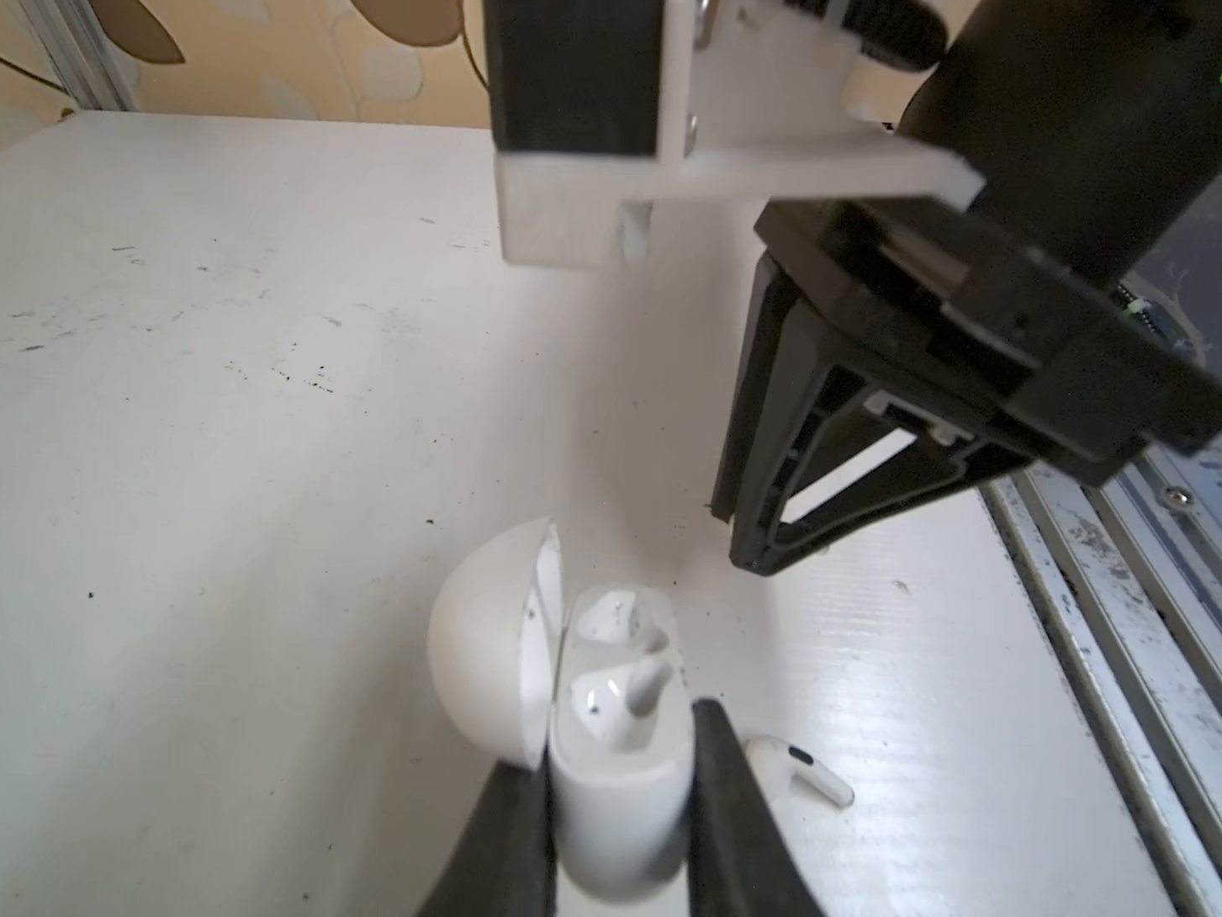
**Question:** With x increasing rightward in the image, would sorting the list [the white earbud located at (779,760), the lid] by ascending x leave it unchanged?
**Answer:** No

**Question:** Would `dist(the lid) > dist(the white earbud located at (779,760))` evaluate to true, with dist measured from the camera?
**Answer:** No

**Question:** Which of the lid or the white earbud located at (779,760) sits with a smaller gap to the image's lower border?
**Answer:** The white earbud

**Question:** If the lid is tapped gently on its left side as the camera sees it, so it shifts a bit, are the white earbud located at (779,760) and the lid further apart or closer together afterwards?
**Answer:** Closer together

